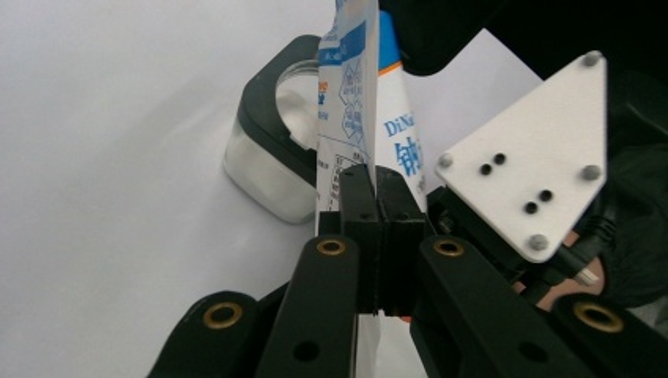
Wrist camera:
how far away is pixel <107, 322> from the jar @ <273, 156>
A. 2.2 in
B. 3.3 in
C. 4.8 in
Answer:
C
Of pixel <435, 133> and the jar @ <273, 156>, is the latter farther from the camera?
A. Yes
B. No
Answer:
B
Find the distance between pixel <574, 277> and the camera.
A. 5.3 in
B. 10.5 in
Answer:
A
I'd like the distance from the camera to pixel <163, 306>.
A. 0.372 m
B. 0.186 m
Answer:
B
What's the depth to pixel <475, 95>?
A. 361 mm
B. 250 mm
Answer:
A
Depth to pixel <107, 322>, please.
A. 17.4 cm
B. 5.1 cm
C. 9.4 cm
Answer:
A
